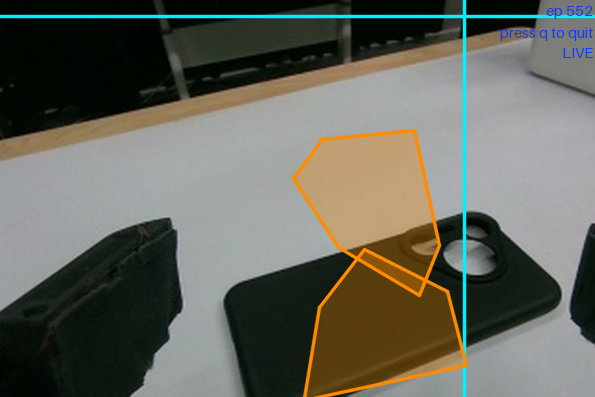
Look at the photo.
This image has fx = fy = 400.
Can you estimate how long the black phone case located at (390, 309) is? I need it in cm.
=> 16.1 cm.
